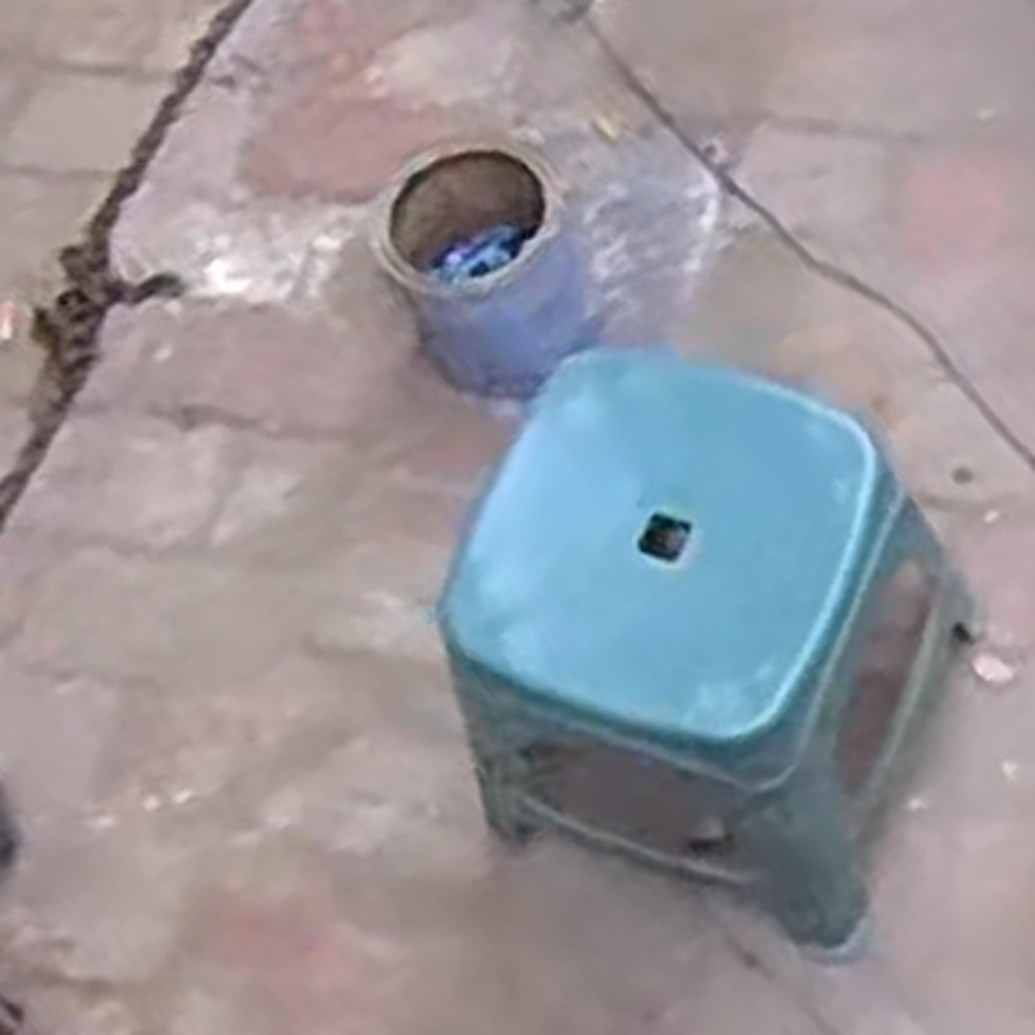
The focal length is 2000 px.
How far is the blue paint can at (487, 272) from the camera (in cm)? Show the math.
Edge pixels: (417, 156), (538, 388)
Physical size ≈ 21.4 cm
Size in pixels = √((538 - 417)² + (388 - 156)²) = 262 px
Depth = focal length × physical size / size in pixels = 2000 × 21.4 / 262 = 163.4 cm
